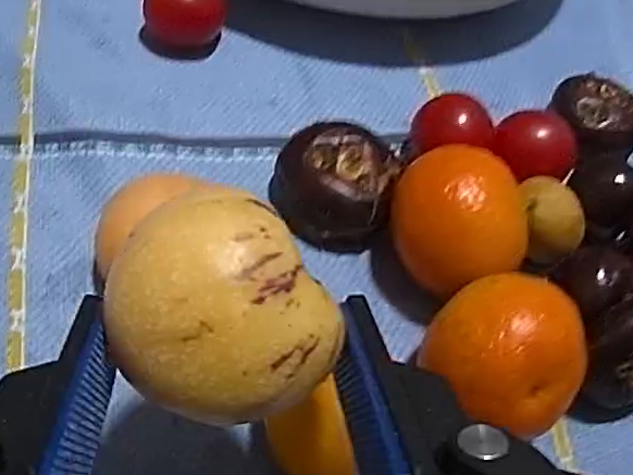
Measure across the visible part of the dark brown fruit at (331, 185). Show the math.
Physical size ~ 4.0 cm
Edge pixels: (315, 244), (350, 123)
Size in the image = sqrt((350 - 315)**2 + (244 - 123)**2) = 126 px
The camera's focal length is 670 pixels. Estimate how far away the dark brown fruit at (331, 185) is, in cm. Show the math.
Distance = focal length * physical size / size in the image = 670 * 4.0 / 126 = 21.3 cm
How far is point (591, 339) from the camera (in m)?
0.163
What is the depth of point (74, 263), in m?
0.201
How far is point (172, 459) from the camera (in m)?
0.166
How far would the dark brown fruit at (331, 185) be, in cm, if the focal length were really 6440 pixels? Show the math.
Distance = focal length * physical size / size in the image = 6440 * 4.0 / 126 = 204.4 cm
